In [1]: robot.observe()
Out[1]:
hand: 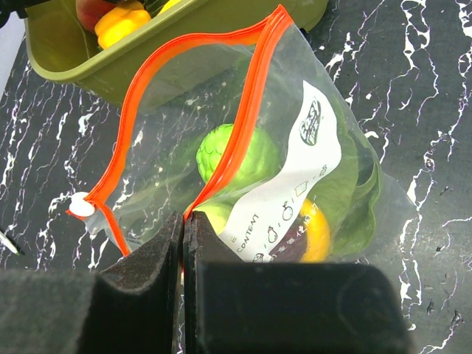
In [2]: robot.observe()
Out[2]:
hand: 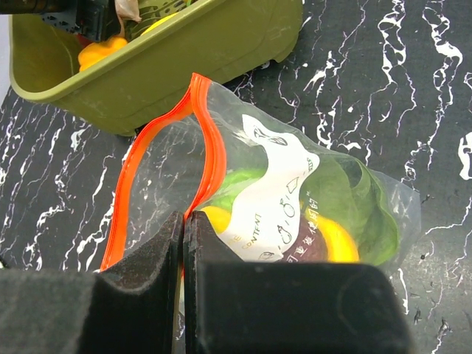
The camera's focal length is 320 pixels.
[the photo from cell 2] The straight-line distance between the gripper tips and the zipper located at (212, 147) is 41 millimeters.
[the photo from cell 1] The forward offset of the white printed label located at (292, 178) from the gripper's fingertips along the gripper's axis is 25 millimeters.
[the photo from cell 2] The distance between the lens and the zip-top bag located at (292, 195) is 177 millimeters.
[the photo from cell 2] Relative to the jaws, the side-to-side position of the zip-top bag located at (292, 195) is 58 millimeters to the right.
